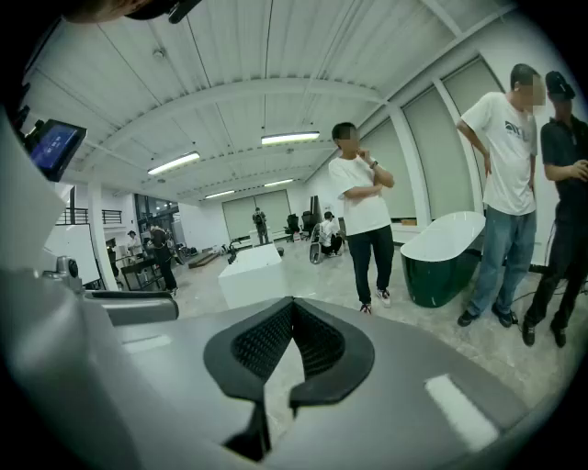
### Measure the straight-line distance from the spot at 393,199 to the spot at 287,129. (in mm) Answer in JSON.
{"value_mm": 2643}

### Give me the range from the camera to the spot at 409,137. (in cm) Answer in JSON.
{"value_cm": 164.8}

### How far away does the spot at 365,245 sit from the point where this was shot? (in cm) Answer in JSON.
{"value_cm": 102.9}

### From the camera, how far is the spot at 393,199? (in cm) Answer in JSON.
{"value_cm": 248.5}

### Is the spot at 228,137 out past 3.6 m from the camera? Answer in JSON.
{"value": false}

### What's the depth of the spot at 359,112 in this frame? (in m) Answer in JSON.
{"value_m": 2.145}

